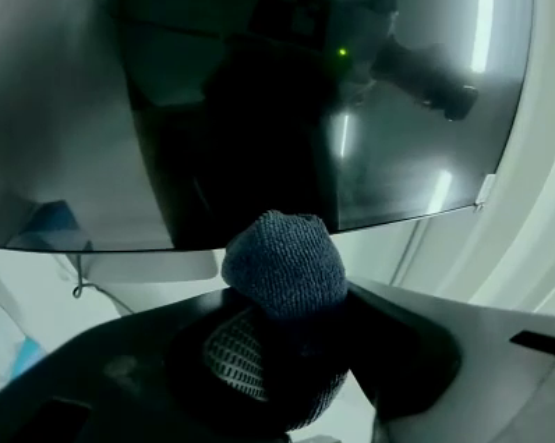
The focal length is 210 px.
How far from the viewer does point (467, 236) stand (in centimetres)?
58.9

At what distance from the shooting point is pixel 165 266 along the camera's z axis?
27.9cm

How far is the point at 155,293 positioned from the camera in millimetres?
725

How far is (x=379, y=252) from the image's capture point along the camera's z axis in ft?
2.73

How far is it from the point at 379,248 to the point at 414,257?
0.24 metres

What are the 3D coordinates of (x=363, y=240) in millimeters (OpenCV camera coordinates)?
(315, 78, 753)

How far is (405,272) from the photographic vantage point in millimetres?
950

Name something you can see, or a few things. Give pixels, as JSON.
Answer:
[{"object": "screen", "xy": [204, 31]}, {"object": "cloth", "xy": [283, 265]}]

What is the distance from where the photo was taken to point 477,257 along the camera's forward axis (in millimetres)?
703

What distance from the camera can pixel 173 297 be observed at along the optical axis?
2.466 feet

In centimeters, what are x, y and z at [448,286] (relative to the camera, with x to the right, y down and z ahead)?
(75.1, 33.1, 78.5)

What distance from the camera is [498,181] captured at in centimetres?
43.8

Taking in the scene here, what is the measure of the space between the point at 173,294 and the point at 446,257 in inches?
41.08

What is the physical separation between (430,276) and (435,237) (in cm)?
19.5
